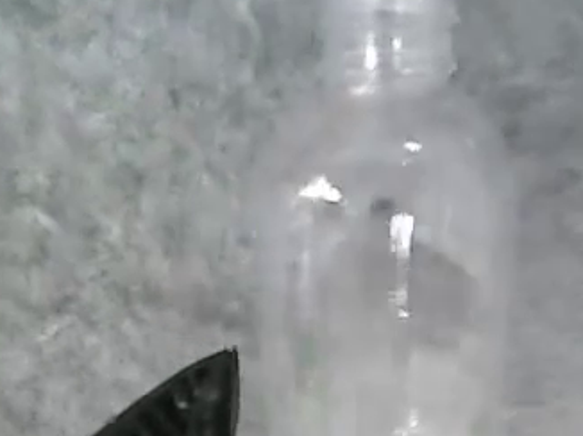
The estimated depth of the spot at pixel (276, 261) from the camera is 15.5 cm.
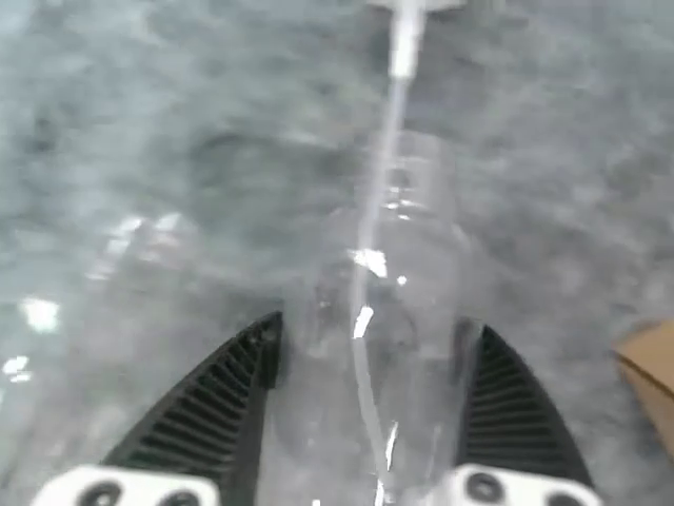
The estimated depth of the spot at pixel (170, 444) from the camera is 8.6 cm.
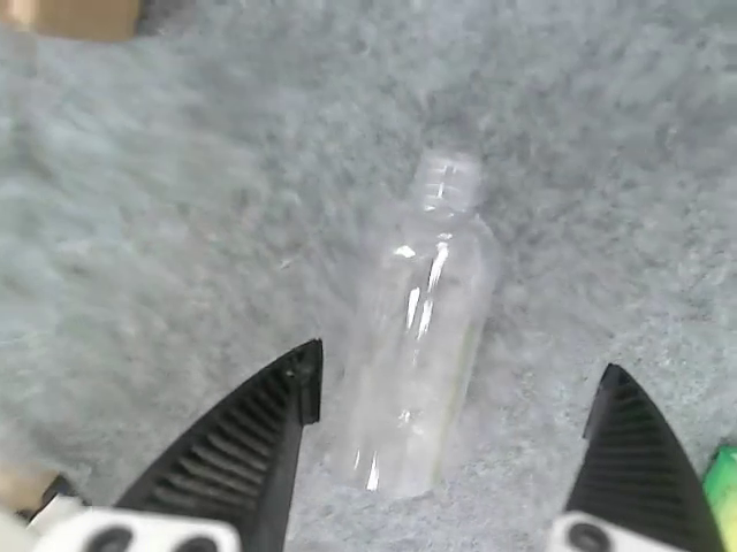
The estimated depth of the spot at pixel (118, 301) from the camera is 18.9 cm.
